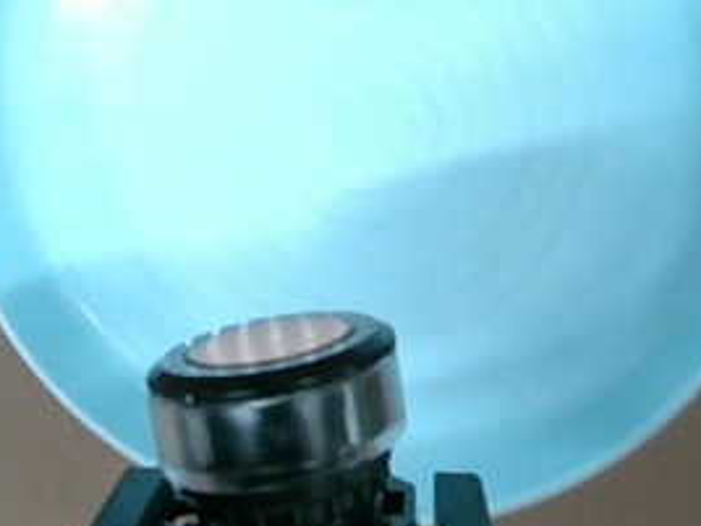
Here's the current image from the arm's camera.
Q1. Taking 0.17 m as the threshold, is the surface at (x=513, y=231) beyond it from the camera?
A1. Yep

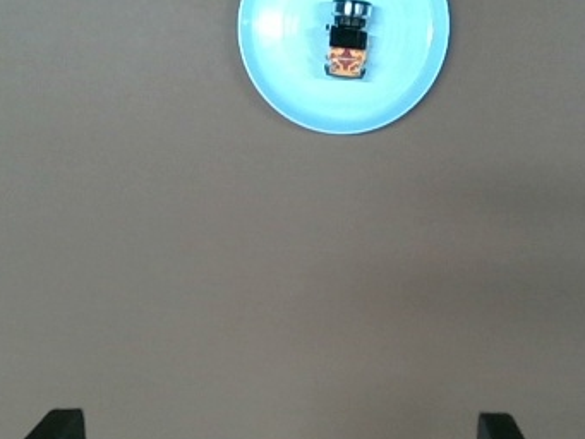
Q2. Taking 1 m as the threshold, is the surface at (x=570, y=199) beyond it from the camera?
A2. Nope

